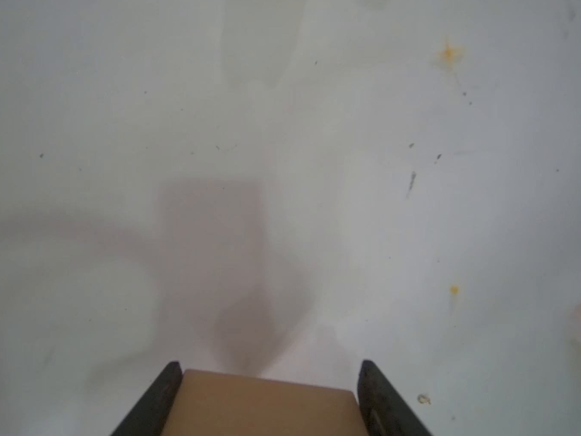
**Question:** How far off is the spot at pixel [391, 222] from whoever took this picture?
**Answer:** Approx. 13.8 cm

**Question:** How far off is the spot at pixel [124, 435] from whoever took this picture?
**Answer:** Approx. 6.4 cm

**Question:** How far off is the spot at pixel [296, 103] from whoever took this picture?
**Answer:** Approx. 12.9 cm

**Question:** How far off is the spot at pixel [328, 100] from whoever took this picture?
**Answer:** Approx. 13.2 cm

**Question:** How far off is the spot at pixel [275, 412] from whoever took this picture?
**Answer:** Approx. 8.0 cm

